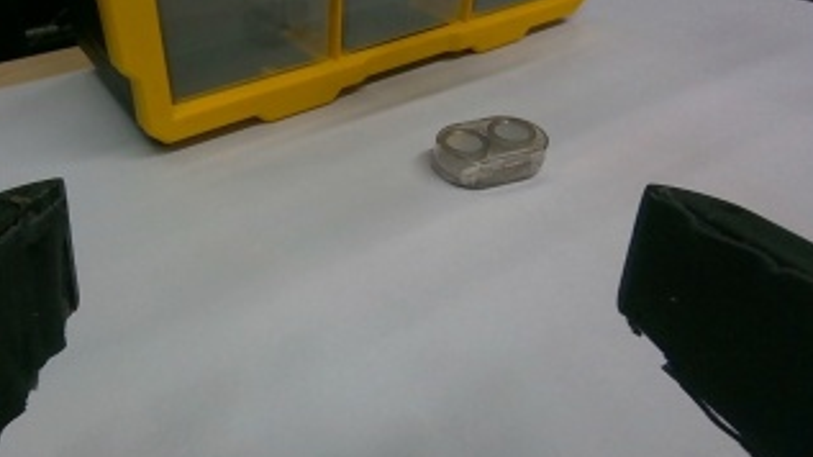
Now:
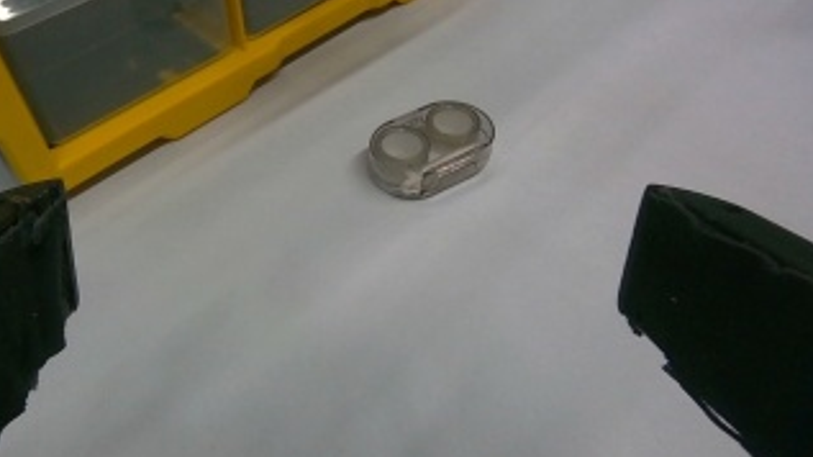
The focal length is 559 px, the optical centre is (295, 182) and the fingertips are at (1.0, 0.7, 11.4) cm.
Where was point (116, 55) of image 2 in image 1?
[229, 53]
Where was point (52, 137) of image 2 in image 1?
[175, 92]
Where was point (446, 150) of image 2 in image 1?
[503, 151]
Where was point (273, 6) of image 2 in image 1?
[366, 32]
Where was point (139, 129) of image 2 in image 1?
[243, 103]
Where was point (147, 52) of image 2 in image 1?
[253, 54]
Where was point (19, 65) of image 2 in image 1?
[166, 23]
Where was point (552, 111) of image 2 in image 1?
[604, 143]
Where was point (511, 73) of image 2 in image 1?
[570, 112]
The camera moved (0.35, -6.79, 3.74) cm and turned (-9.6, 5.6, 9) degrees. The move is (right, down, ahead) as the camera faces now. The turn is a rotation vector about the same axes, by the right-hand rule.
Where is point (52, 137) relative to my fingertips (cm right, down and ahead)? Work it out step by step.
Same point in image 1: (175, 92)
Lens distortion: small
With the camera's turn undone = (175, 92) rotated by (9.6, -5.6, -9) degrees = (89, 15)
Parallax in y = 15 - 137 = -122 px
Pixels from centre = 15 - 182 = -167 px
Depth = (focal length * move down - pixels from centre * move ahead) / parallax = (559 * (-6.79) - (-167) * 3.74) / (-122) = (-3795.61 - (-624.58)) / (-122) = -3171.03 / (-122) = 26.0 cm
Right of the camera = (x - centre x) * depth / focal length = (52 - 295) * 26.0 / 559 = -11.3 cm
Down from the camera = (y - centre y) * depth / focal length = (137 - 182) * 26.0 / 559 = -2.1 cm
From the fingertips = (right, down, depth) - fingertips = (-11.3, -2.1, 26.0) - (1.0, 0.7, 11.4) = (-12.3, -2.8, 14.6) cm
Between the fingers? no
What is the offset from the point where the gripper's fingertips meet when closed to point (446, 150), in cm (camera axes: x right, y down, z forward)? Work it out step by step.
Same point in image 1: (503, 151)
Lens distortion: small
With the camera's turn undone = (503, 151) rotated by (9.6, -5.6, -9) degrees = (433, 30)
Parallax in y = 30 - 150 = -120 px
Pixels from centre = 30 - 182 = -152 px
Depth = (focal length * move down - pixels from centre * move ahead) / parallax = (559 * (-6.79) - (-152) * 3.74) / (-120) = (-3795.61 - (-568.48)) / (-120) = -3227.13 / (-120) = 26.9 cm
Right of the camera = (x - centre x) * depth / focal length = (446 - 295) * 26.9 / 559 = 7.3 cm
Down from the camera = (y - centre y) * depth / focal length = (150 - 182) * 26.9 / 559 = -1.5 cm
From the fingertips = (right, down, depth) - fingertips = (7.3, -1.5, 26.9) - (1.0, 0.7, 11.4) = (6.3, -2.2, 15.5) cm
Between the fingers? no
